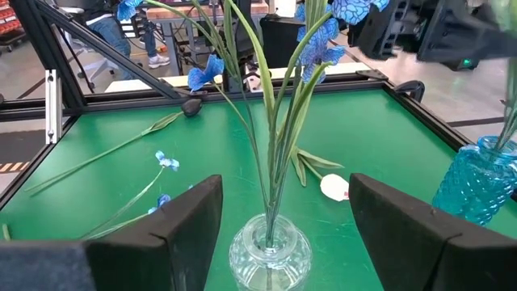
**Question:** Going straight to the teal vase from the leaf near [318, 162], does the wrist move toward the image's left or right side?
**Answer:** right

**Question:** In the camera view, does sliding the leaf away from the teal vase mean moving it right or left?
**Answer:** left

**Question:** Starting at the camera, which would the arm touch after the shorter straight move, the leaf or the teal vase?
**Answer:** the teal vase

**Question:** Does the leaf fail to be nearer the camera than the teal vase?
**Answer:** yes

